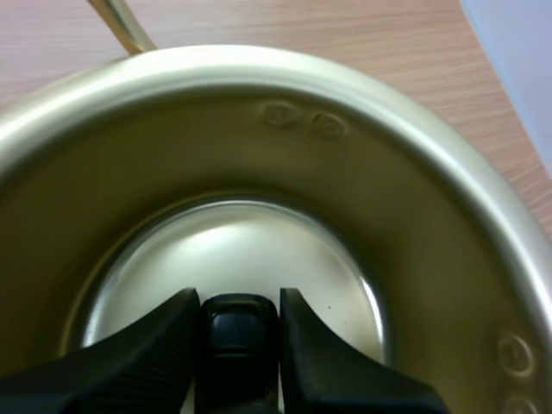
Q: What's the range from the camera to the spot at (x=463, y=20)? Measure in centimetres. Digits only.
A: 20.2
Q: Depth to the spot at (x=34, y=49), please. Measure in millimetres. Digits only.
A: 147
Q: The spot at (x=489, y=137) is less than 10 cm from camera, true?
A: No
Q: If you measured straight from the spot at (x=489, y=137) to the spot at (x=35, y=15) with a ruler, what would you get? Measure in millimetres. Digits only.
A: 233
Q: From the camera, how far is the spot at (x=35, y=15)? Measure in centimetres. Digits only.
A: 14.9
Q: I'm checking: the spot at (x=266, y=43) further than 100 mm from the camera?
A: Yes
